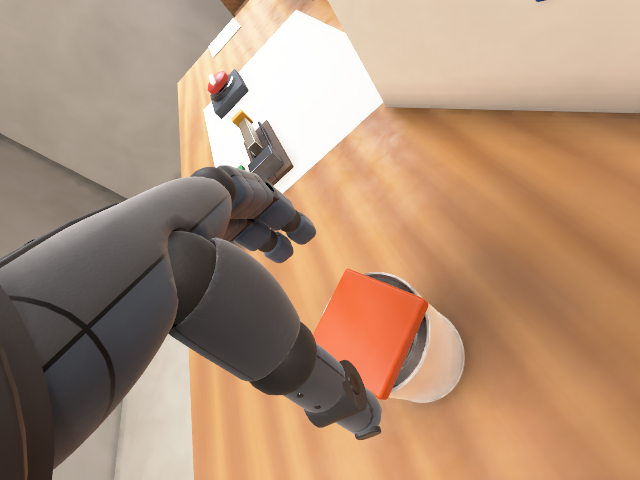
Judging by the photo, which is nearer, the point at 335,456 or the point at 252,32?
the point at 335,456

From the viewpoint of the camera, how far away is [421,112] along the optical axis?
336 mm

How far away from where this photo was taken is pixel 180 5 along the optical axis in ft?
6.831

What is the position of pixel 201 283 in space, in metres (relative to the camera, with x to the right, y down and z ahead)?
(-0.027, 0.010, 0.068)

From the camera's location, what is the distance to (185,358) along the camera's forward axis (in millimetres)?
1585

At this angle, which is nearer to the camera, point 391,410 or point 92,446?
point 391,410

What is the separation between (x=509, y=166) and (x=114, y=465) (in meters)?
2.157

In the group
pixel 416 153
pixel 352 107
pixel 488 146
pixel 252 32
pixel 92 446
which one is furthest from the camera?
pixel 92 446

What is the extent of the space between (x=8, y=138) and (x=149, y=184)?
39.11 inches

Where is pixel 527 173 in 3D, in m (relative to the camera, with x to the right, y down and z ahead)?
(0.167, -0.054, 0.238)

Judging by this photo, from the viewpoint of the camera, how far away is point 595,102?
0.221m

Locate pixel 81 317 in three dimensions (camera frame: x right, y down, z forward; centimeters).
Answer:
(-3.6, 1.2, 4.5)

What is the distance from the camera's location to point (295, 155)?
0.448m

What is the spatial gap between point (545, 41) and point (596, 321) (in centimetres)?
18.8

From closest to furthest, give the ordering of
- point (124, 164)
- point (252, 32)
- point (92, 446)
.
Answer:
point (252, 32), point (92, 446), point (124, 164)

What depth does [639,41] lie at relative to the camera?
17.5 cm

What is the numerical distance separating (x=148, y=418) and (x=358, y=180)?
182.6cm

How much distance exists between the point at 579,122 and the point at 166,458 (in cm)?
180.4

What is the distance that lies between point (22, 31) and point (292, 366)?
2.988 m

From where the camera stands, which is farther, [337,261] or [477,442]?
[337,261]

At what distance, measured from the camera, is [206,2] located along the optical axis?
6.949ft

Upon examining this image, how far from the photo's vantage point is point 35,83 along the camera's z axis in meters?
2.095

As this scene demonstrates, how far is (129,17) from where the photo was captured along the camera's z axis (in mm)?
2035
